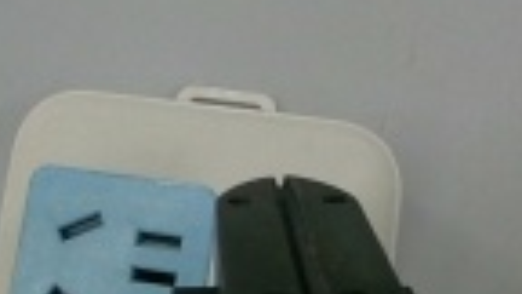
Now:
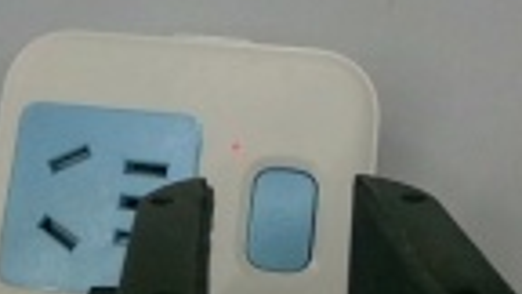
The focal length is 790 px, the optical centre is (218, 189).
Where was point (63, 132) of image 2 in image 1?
[74, 198]
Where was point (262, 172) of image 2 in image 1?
hidden
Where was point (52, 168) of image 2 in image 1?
[62, 236]
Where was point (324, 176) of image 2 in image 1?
hidden
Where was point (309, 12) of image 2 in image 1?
[328, 66]
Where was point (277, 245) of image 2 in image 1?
out of view
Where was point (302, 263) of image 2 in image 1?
out of view
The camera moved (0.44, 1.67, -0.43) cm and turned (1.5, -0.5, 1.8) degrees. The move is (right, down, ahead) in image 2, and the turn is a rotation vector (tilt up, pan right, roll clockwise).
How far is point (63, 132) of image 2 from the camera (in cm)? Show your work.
Same point in image 1: (74, 198)
Lens distortion: small
Corrected for the turn = (74, 198) rotated by (-1.5, 0.5, -1.8) degrees = (82, 223)
Disparity in y = 223 - 132 = 91 px
Pixels from centre = 223 - 189 = 34 px
Depth = (focal length * move down - pixels from centre * move ahead) / disparity = (790 * 1.67 - 34 * (-0.43)) / 91 = (1319.3 - (-14.62)) / 91 = 1333.92 / 91 = 14.7 cm
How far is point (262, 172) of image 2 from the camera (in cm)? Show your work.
Same point in image 1: hidden, so can't triangulate
Estimated depth: about 14.2 cm
